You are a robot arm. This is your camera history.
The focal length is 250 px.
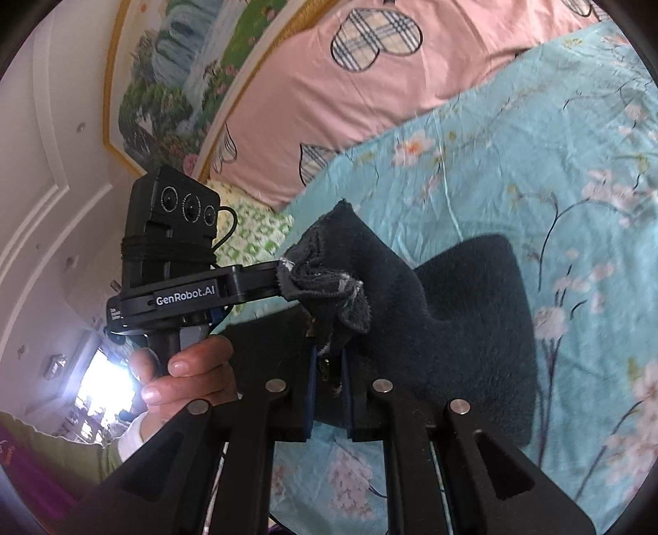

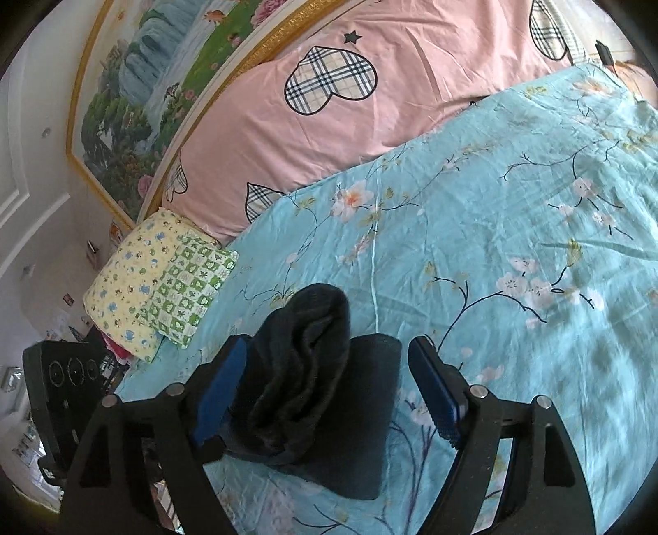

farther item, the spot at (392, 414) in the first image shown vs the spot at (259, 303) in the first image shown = spot at (259, 303) in the first image shown
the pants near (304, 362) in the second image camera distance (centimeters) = 14.9
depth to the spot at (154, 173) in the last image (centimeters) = 98.5
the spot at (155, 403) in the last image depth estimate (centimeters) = 6.1
